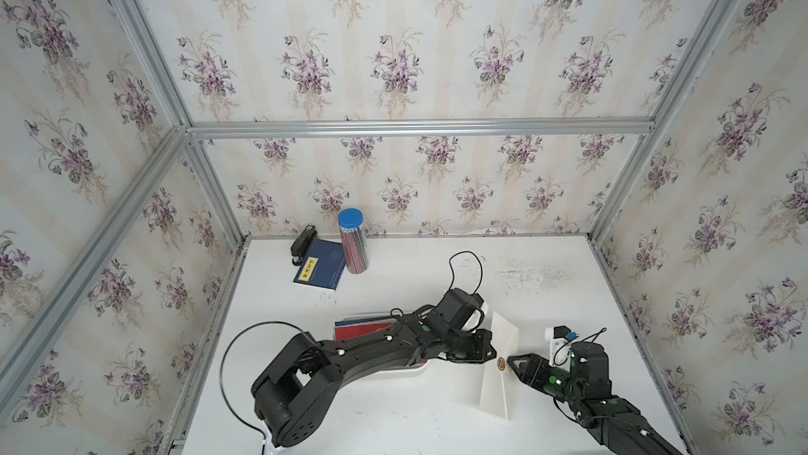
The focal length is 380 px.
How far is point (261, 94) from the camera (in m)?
0.92
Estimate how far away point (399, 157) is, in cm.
106.7
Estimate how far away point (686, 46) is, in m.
0.84
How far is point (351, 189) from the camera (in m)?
1.15
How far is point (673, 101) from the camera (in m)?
0.91
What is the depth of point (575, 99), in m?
0.95
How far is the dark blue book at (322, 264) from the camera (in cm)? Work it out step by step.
Endpoints: (303, 257), (341, 271)
True size: about 13.1 cm
Size in the image = sqrt((341 - 303)^2 + (271 - 257)^2) = 40 px
Depth = focal length * true size / size in the image = 380 * 13.1 / 40 = 124.5 cm
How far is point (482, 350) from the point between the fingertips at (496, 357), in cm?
11.0
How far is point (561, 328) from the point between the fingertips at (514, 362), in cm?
14.0
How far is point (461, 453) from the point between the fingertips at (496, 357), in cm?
22.2
